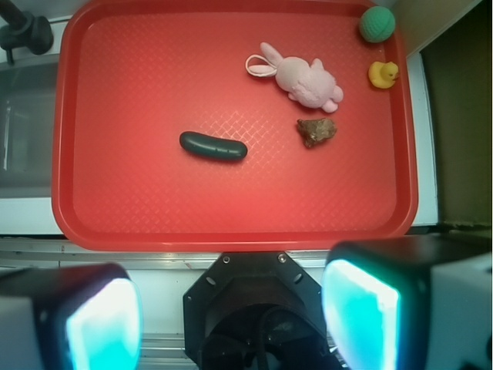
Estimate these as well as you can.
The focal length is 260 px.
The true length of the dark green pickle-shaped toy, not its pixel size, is 73 mm.
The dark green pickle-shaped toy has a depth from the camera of 271 mm.
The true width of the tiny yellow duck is 32 mm.
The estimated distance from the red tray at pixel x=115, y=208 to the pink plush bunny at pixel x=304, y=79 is 253 mm.
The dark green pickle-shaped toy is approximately 23 mm in width.
